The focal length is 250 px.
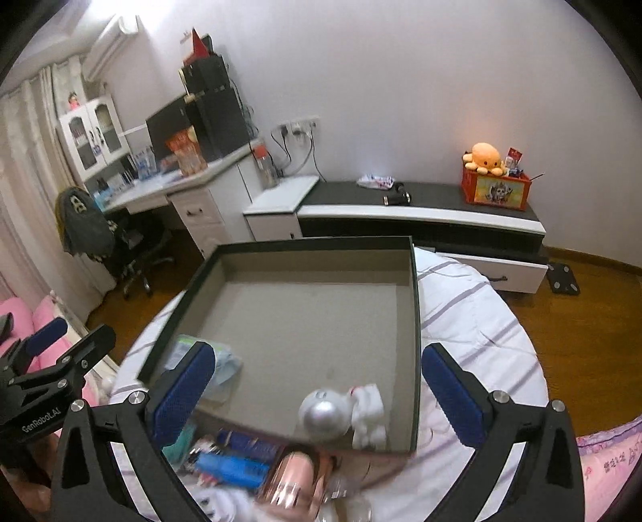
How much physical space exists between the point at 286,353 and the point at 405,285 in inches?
6.43

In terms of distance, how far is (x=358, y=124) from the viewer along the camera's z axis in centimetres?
106.3

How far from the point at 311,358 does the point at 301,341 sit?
0.085 ft

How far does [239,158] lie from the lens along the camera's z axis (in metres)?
1.137

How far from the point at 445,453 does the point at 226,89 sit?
4.932 ft

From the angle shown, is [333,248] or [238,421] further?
[333,248]

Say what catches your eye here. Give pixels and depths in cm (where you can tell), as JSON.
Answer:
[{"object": "dark-rimmed shallow box", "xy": [414, 305], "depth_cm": 21.6}, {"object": "silver helmet", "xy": [339, 412], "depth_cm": 16.8}, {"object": "blue tube", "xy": [231, 468], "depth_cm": 14.6}, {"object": "clear plastic case", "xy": [223, 372]}]

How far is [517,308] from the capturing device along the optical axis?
2.969 feet

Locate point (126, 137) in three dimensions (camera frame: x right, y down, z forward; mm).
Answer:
(-1766, -1281, 1517)

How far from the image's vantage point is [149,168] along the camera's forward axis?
1.621 metres

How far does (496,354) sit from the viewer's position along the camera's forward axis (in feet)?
0.648

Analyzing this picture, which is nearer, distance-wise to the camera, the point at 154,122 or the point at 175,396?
the point at 175,396

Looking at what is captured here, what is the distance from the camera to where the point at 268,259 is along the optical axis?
0.351 m

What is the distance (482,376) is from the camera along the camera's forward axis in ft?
0.617

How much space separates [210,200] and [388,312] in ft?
3.322

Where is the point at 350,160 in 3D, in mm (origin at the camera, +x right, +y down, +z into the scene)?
(181, -618, 1221)

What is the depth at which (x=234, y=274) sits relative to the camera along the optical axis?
379 millimetres

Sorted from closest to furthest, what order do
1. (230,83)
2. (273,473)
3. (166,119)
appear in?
(273,473), (230,83), (166,119)
